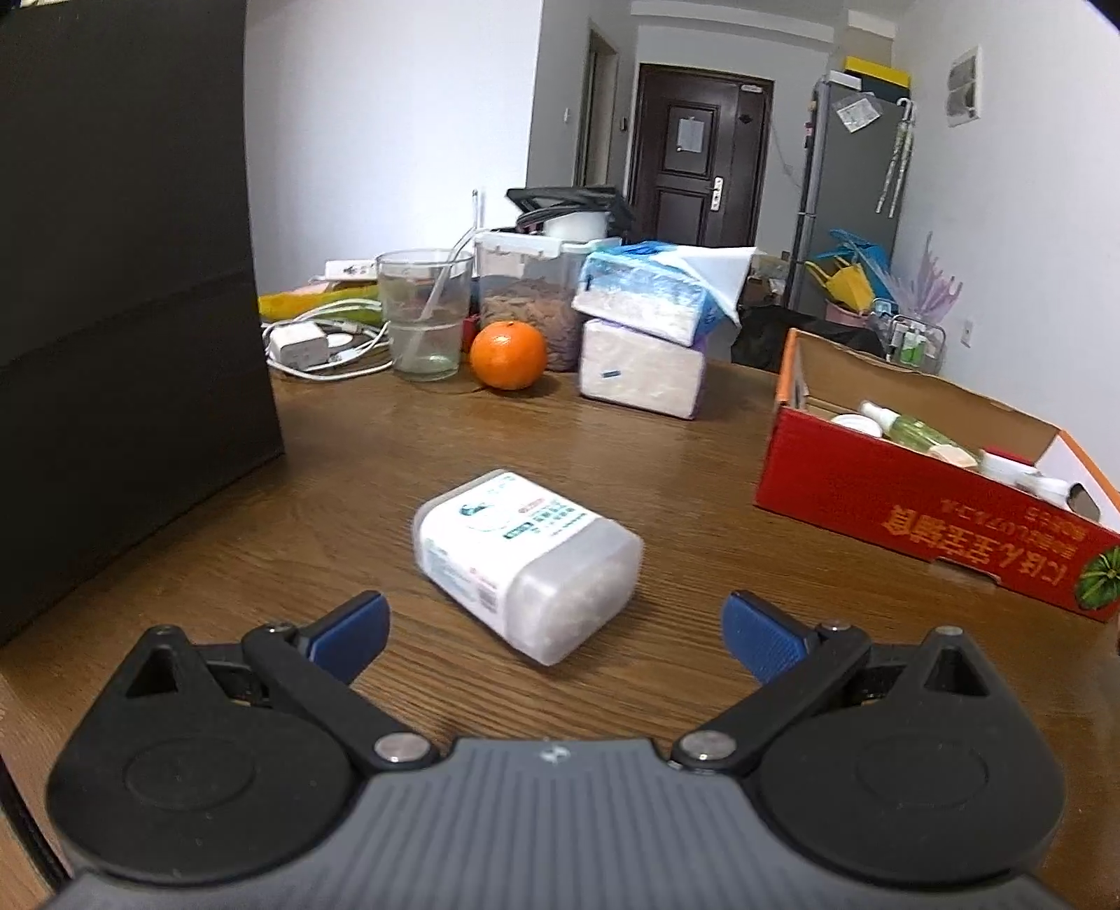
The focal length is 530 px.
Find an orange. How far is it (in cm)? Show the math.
Position in the image: (507, 352)
Opposite edges: (470, 355), (547, 355)
Size in pixels = 547 − 470 = 77 px
True size ≈ 6.4 cm
Depth = focal length × true size / size in pixels = 530 × 6.4 / 77 = 44.1 cm
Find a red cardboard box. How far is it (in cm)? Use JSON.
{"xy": [826, 475], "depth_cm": 28.3}
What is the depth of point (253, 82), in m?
2.423
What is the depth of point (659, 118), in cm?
377.3
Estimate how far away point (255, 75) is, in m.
2.395
